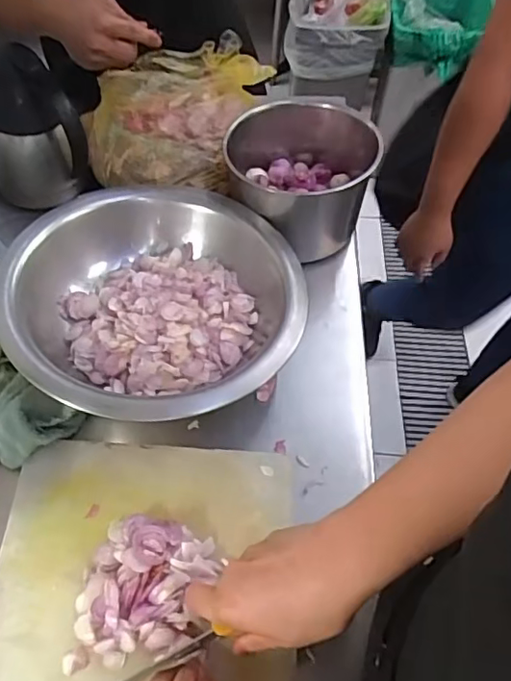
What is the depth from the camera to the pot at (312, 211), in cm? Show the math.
Edge pixels: (303, 98), (303, 264)
Actual size parallel to the image plane: about 20.3 cm
Apparent size = 264 - 98 = 166 px
Focal length: about 560 px
Distance from the camera = focal length * actual size / apparent size = 560 * 20.3 / 166 = 68.5 cm
